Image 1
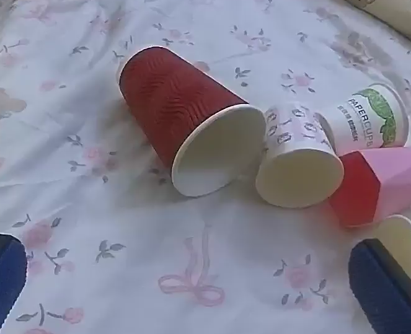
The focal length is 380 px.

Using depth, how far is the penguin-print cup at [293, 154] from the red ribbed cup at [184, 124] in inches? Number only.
3.3
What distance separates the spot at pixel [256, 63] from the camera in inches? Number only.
17.0
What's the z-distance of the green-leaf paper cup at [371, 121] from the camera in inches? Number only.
12.6
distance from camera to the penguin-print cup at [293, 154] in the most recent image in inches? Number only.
11.0
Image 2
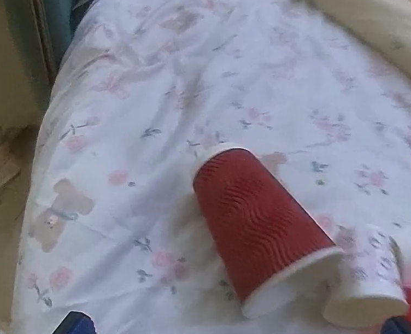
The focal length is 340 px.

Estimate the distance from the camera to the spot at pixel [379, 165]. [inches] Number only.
14.4
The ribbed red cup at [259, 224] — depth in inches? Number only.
8.8
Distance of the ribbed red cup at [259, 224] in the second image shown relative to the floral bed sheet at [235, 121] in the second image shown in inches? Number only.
6.7
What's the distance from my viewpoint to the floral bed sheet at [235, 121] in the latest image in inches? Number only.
14.5
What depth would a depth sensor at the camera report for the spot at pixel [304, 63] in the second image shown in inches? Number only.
17.7
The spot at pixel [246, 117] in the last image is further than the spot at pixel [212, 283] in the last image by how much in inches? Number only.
4.4
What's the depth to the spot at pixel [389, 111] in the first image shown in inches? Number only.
12.7
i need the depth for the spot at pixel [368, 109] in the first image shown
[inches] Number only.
12.7
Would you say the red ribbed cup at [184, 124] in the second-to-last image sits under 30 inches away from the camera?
Yes
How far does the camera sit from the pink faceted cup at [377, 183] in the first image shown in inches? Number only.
10.9
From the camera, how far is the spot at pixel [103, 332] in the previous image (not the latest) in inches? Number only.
8.8
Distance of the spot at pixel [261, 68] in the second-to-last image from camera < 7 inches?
No
